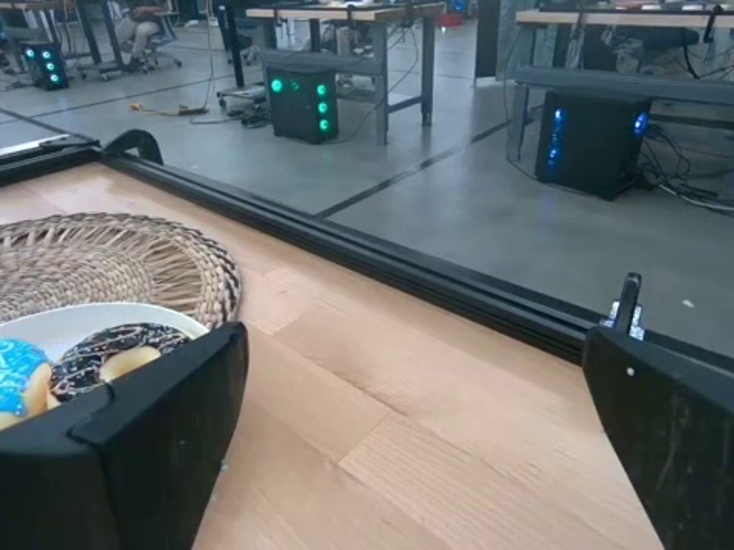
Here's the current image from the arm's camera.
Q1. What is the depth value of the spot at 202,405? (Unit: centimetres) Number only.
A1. 8.5

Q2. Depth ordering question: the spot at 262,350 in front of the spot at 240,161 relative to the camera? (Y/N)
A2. Y

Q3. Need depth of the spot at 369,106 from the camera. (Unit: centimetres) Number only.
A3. 383.0

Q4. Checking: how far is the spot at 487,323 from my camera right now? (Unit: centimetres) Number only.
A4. 35.8

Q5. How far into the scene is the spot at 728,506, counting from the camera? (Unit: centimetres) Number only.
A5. 6.8

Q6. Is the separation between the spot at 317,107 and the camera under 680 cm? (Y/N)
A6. Y

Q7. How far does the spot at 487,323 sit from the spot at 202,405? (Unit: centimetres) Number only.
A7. 29.6

